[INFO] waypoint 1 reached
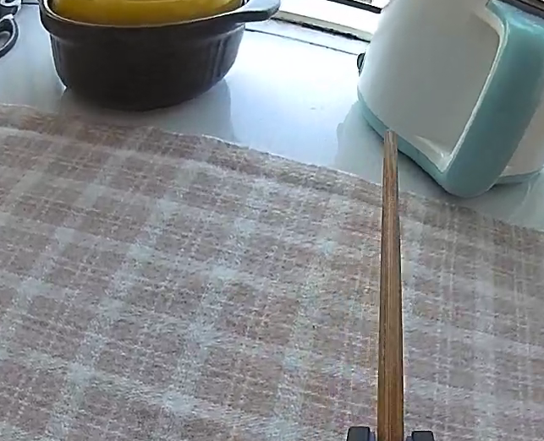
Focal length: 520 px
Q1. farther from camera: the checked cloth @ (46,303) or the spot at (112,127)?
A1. spot at (112,127)

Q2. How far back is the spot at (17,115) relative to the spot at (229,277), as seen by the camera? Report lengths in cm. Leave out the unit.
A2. 8.6

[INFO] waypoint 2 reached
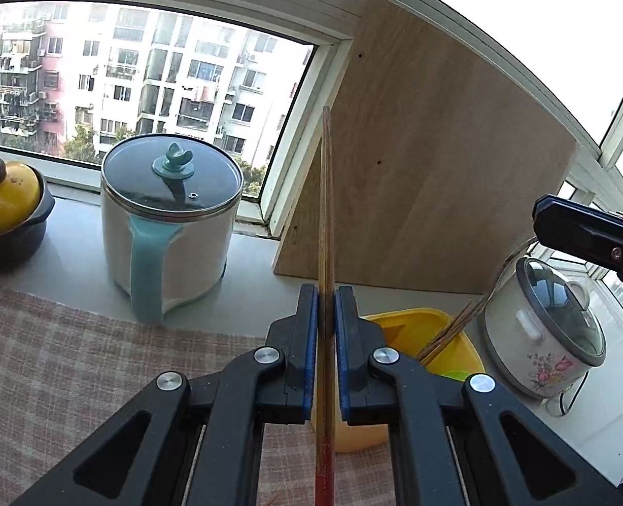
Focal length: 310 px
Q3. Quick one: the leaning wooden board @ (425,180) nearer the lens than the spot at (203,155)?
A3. No

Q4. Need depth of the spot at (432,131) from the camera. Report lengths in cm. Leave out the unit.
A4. 39.0

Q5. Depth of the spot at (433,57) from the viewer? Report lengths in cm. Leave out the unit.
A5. 32.7

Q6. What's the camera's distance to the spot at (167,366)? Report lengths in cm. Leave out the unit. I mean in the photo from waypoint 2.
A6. 30.4

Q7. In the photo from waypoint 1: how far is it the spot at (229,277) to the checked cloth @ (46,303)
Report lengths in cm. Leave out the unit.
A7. 10.0

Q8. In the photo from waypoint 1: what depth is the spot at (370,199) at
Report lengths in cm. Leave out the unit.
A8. 33.5

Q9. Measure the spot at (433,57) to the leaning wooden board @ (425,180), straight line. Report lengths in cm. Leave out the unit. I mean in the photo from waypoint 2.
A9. 18.0

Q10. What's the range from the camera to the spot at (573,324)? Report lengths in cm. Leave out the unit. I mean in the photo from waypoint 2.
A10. 39.7

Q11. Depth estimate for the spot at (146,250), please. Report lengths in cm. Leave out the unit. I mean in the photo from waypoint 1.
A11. 28.3

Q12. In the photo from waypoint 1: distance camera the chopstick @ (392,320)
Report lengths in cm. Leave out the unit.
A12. 13.7

